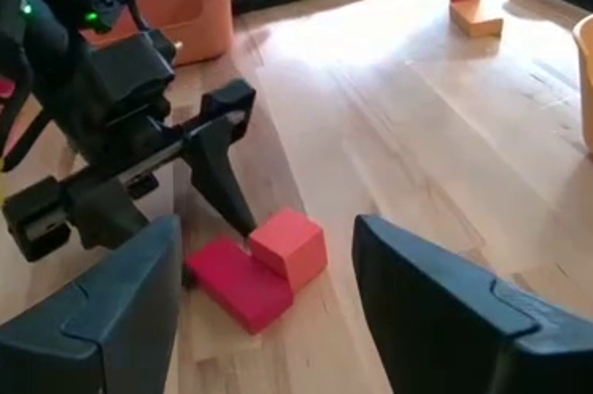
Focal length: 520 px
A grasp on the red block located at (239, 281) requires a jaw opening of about 0.03 m.
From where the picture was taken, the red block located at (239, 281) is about 0.28 m away.
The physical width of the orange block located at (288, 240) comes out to 0.04 m.
